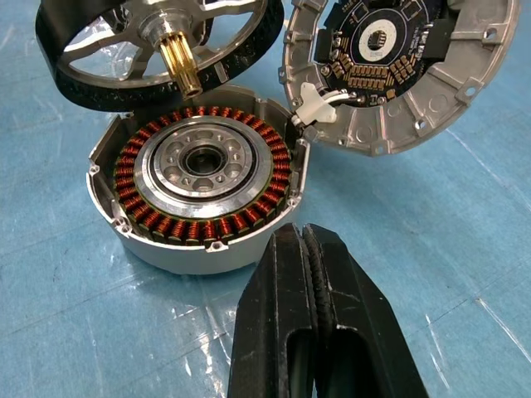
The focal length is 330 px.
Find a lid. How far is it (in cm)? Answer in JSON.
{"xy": [378, 80], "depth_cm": 12.7}
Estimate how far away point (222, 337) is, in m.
0.134
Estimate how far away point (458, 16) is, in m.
0.104
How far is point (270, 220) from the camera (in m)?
0.131
